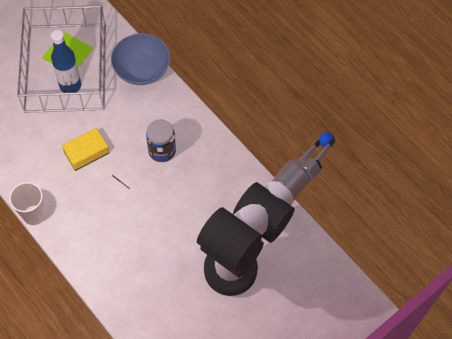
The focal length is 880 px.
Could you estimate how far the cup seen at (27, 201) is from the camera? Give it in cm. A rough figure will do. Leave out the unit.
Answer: 218
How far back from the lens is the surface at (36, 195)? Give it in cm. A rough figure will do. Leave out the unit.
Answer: 216
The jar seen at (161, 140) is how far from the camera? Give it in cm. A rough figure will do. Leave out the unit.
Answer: 218
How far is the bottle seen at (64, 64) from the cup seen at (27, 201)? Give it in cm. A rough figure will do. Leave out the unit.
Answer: 36
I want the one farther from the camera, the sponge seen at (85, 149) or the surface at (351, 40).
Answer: surface at (351, 40)
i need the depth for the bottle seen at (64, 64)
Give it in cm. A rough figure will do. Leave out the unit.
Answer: 223
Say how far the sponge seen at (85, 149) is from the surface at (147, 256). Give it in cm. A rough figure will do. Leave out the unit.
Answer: 32
